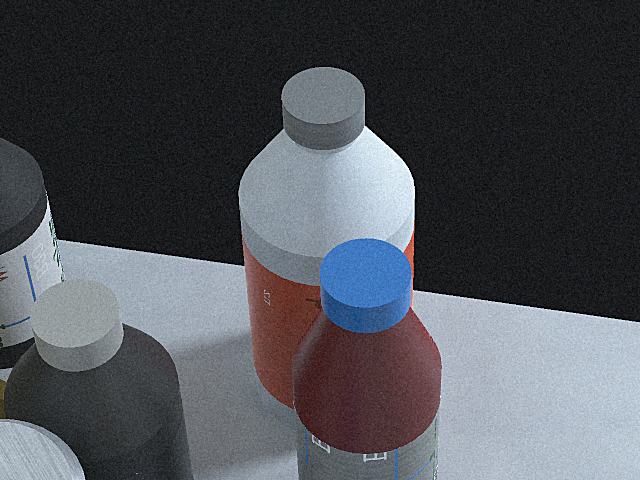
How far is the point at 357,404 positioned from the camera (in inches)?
21.79

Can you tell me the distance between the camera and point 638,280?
1230 mm

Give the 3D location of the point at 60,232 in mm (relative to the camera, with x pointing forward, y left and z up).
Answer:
(1331, 210, 6)

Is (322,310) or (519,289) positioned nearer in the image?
(322,310)

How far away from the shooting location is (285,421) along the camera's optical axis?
0.694 metres

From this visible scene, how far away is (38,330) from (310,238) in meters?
0.110

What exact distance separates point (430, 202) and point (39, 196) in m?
0.575

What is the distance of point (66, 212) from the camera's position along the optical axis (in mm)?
1311

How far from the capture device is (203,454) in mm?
688

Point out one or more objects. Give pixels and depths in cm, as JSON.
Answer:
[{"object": "bottle", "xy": [366, 373], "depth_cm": 54.8}]

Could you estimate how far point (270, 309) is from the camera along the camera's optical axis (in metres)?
0.643

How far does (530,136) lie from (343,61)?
0.140 metres

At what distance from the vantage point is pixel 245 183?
627mm

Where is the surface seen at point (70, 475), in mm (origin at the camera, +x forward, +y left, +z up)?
(536, 81, -77)

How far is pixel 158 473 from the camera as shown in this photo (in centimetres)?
59.1

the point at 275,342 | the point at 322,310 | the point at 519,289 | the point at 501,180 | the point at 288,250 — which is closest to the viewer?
the point at 322,310

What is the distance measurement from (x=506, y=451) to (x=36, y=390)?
0.701 feet

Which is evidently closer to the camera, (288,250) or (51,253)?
(288,250)
